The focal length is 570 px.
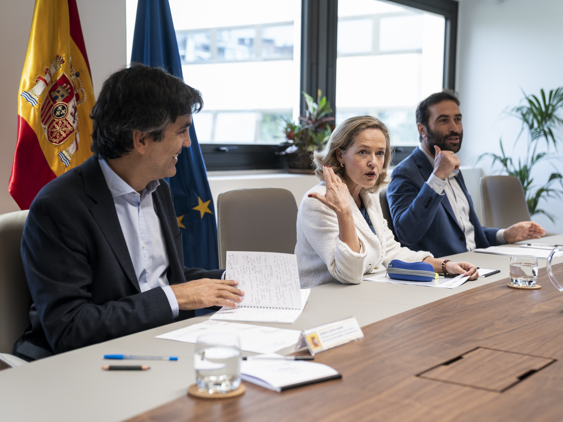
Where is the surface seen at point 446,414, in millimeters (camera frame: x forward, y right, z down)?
(805, 233, 288)

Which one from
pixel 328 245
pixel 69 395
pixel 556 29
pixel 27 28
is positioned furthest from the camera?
pixel 556 29

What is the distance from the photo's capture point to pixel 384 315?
1404 mm

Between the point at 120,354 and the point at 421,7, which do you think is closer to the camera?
the point at 120,354

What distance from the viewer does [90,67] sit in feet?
9.14

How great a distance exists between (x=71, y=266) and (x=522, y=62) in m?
4.89

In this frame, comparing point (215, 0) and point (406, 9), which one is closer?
point (215, 0)

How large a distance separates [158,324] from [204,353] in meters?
0.52

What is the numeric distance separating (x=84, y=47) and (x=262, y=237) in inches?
44.0

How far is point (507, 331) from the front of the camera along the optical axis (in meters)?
1.25

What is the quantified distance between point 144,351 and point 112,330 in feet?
0.58

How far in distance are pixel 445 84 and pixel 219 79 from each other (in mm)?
2680

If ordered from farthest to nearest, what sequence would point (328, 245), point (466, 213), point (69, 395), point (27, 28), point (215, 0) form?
point (215, 0), point (466, 213), point (27, 28), point (328, 245), point (69, 395)

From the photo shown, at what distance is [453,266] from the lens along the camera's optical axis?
6.30 feet

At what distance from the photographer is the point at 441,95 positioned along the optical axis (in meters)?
3.15

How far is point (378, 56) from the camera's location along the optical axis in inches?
199

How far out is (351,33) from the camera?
4750 millimetres

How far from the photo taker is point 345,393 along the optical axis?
34.9 inches

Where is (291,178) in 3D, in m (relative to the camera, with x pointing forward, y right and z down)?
(3.72, 0.07, -0.21)

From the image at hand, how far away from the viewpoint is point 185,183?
2.92 metres

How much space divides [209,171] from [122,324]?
2.52 metres

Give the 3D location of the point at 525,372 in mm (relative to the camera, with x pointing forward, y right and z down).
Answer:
(984, 422, 279)
